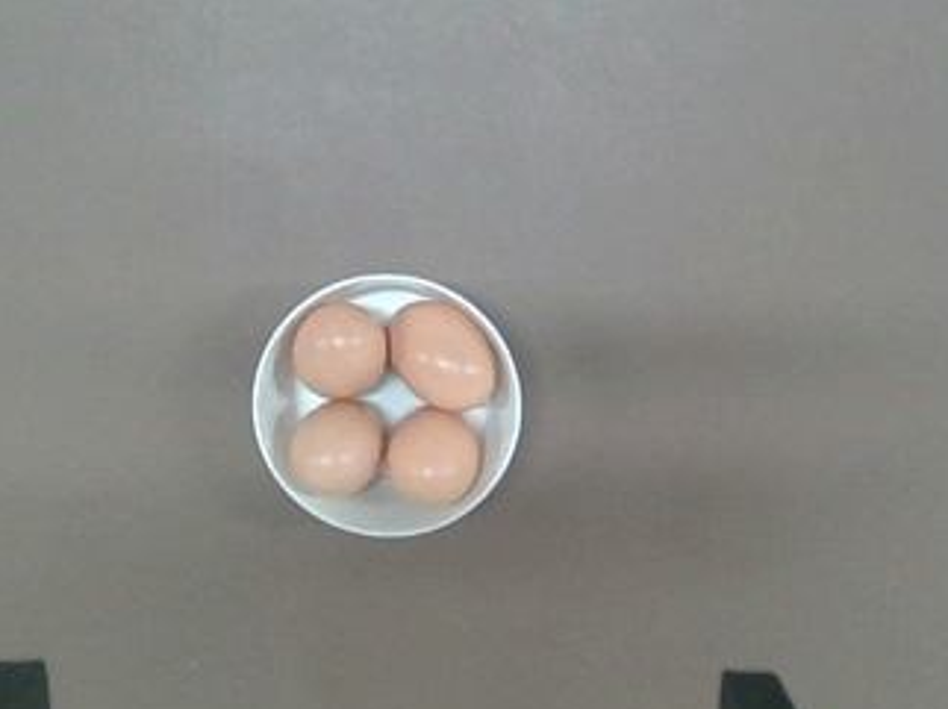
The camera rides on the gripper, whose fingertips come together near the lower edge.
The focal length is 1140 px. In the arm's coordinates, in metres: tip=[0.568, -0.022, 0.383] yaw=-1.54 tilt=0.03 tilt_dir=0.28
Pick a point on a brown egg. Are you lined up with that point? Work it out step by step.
Brown egg: pixel (440, 351)
Where the gripper would land: (444, 351)
Gap right in the image ≈ -0.002 m
Gap up in the image ≈ 0.000 m
Image right, in the arm's axes = (cos(yaw), sin(yaw)) = (cos(-1.54), sin(-1.54)) = (0.031, -1.000)
Image up, in the arm's axes = (-sin(yaw), cos(yaw)) = (1.000, 0.031)
Move = gap right × image right + gap up × image up = -0.002 × (0.031, -1.000) + 0.000 × (1.000, 0.031) = (0.000, 0.002) m
New position = tip + move = (0.568, -0.022) + (0.000, 0.002) = (0.568, -0.020) m
Distance to move = √(0.000² + 0.002²) = 0.002 m
Lined up (within 0.02 m)? 0.002 < 0.02, so yes
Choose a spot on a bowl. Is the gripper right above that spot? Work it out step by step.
Bowl: pixel (375, 513)
Where the gripper would land: (444, 351)
Gap right in the image ≈ -0.032 m
Gap up in the image ≈ -0.074 m
Image right, in the arm's axes = (cos(yaw), sin(yaw)) = (cos(-1.54), sin(-1.54)) = (0.031, -1.000)
Image up, in the arm's axes = (-sin(yaw), cos(yaw)) = (1.000, 0.031)
Move = gap right × image right + gap up × image up = -0.032 × (0.031, -1.000) + (-0.074) × (1.000, 0.031) = (-0.075, 0.030) m
New position = tip + move = (0.568, -0.022) + (-0.075, 0.030) = (0.493, 0.008) m
Distance to move = √((-0.075)² + 0.030²) = 0.081 m
Lined up (within 0.02 m)? 0.081 ≥ 0.02, so no
